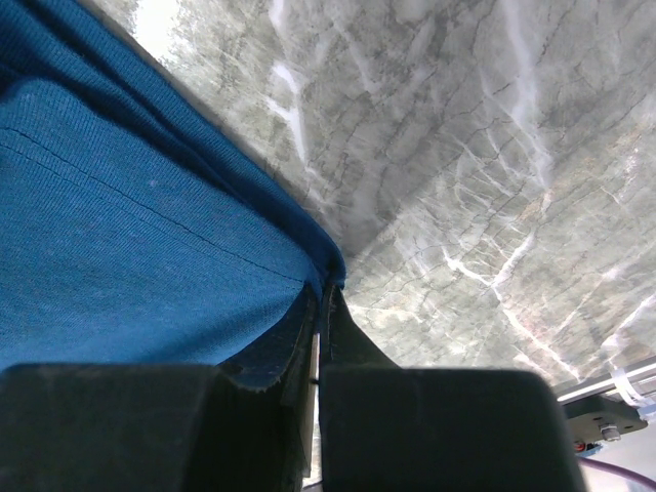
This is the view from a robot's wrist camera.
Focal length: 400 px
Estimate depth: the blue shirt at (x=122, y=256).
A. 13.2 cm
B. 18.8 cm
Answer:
A. 13.2 cm
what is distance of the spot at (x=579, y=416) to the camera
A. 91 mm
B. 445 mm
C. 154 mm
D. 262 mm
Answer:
D. 262 mm
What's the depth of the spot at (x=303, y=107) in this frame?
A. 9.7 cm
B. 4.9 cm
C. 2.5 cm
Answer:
A. 9.7 cm
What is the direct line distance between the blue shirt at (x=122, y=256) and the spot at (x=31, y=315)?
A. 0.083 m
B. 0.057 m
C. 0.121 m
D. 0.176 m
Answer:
B. 0.057 m
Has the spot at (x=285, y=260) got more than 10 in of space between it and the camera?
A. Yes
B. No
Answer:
B. No
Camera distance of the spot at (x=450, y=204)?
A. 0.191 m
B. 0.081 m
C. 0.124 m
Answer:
C. 0.124 m
